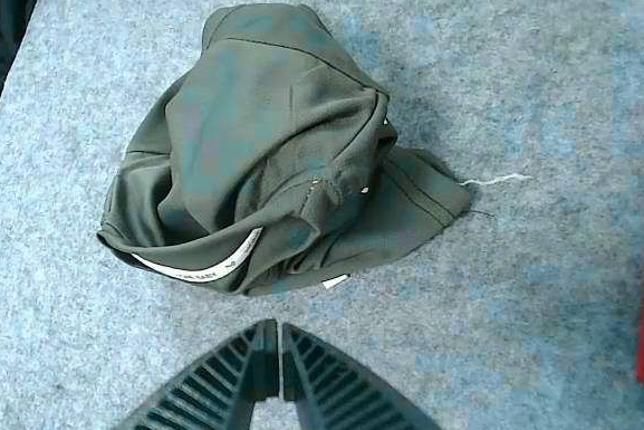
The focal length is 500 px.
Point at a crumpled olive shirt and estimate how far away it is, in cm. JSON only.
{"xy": [269, 146], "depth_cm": 20.2}
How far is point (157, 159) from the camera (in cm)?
28.3
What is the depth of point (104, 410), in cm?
30.1
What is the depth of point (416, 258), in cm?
24.7
